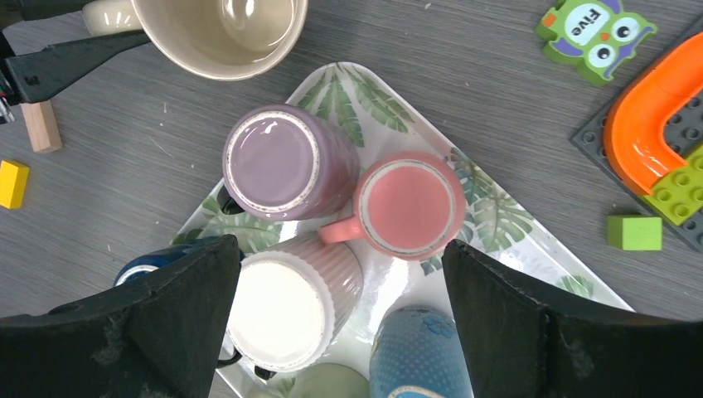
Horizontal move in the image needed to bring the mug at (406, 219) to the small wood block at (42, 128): left.
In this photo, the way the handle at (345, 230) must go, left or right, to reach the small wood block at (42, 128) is left.
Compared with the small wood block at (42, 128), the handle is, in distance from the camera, closer.
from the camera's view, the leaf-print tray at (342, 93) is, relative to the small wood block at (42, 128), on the right.
